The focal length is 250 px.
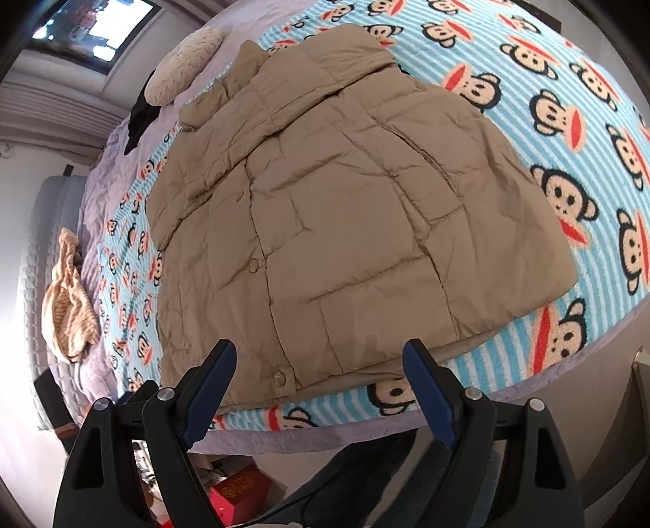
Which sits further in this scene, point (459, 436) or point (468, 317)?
point (468, 317)

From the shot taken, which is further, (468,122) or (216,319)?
(216,319)

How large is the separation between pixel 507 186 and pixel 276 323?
23.9cm

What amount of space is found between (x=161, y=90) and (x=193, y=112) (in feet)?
1.339

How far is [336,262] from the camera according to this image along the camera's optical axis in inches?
8.38

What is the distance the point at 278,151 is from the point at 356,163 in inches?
4.54

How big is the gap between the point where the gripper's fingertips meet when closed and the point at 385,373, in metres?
0.089

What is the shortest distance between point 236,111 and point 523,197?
15.19 inches

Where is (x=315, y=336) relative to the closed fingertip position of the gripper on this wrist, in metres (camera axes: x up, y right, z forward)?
(-0.013, -0.005, 0.080)

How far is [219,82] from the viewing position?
34.5 centimetres

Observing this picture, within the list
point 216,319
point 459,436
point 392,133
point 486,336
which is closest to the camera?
point 459,436

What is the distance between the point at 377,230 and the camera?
20.0 centimetres

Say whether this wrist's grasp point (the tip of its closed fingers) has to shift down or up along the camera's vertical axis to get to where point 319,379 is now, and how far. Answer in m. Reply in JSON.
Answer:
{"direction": "down", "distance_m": 0.053}

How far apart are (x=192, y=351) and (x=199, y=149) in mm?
324

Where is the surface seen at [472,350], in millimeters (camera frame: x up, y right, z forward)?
(-60, 125, 173)

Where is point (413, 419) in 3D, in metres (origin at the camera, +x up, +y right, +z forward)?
(-0.142, 0.094, 0.210)

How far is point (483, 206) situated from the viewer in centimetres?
16.5

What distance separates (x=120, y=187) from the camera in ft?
2.340

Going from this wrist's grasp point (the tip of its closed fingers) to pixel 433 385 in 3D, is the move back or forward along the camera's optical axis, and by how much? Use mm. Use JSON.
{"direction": "back", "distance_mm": 53}

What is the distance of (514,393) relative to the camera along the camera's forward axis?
159 mm

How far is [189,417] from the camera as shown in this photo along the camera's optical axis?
0.062 meters

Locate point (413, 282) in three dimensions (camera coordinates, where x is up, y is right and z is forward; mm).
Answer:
(-4, 72, 184)

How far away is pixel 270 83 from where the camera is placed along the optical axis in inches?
11.10

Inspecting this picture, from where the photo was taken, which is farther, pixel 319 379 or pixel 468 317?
pixel 319 379

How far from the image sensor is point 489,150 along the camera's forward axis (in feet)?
0.527

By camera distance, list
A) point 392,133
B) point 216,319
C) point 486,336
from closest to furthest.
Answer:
point 486,336 < point 392,133 < point 216,319

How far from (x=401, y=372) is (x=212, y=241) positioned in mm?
264
